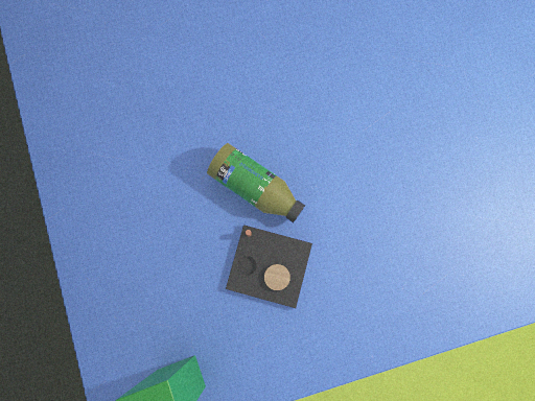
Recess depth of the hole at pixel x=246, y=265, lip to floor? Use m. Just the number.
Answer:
0.006
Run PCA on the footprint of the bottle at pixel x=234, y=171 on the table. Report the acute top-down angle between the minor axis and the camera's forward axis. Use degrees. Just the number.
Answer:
35
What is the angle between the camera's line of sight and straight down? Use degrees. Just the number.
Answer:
10
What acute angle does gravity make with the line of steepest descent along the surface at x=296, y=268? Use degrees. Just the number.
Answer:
90
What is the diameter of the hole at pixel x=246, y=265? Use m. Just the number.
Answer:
0.027
